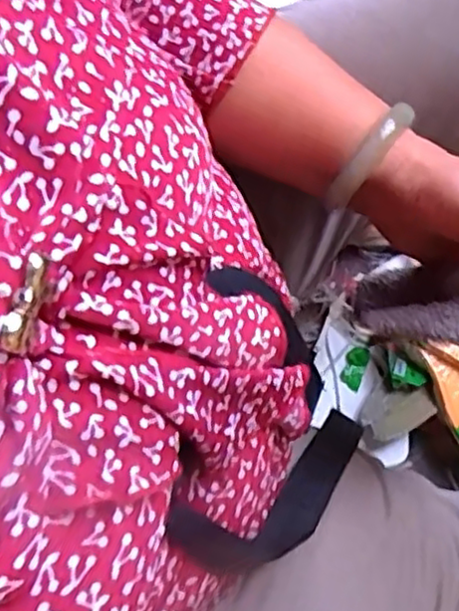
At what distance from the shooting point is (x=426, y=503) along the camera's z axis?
501mm

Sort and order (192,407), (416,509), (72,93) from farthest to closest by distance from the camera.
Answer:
(416,509) > (192,407) > (72,93)

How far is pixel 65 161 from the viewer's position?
22.4 cm

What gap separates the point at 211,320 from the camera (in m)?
0.276

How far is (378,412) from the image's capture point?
737 mm

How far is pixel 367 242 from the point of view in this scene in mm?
822

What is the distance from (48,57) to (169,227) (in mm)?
71

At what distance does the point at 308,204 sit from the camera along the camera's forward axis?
1.496ft

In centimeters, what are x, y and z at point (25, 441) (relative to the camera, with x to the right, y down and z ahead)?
(-5.5, 3.7, 20.9)

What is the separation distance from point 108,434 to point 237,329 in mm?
73

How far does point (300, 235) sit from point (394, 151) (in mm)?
121

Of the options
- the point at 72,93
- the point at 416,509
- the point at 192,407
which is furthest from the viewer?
the point at 416,509

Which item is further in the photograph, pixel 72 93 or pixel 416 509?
pixel 416 509

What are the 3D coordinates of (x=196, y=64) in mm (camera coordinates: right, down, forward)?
(-16, -130, 374)

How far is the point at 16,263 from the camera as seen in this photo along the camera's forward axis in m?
0.206

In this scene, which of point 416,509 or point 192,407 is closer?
point 192,407

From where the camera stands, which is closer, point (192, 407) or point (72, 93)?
point (72, 93)

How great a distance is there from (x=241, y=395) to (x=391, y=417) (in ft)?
1.546

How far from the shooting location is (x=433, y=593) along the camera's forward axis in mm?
458

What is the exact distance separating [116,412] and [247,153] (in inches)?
8.46

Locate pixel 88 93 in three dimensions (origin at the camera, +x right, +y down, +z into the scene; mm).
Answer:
(-48, -74, 249)

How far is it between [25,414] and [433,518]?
1.208 feet

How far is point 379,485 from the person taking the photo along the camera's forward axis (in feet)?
1.614
